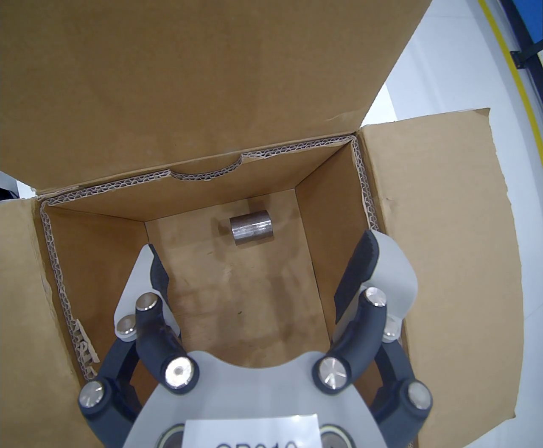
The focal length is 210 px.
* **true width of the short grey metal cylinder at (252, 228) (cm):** 4
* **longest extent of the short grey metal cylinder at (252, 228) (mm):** 52
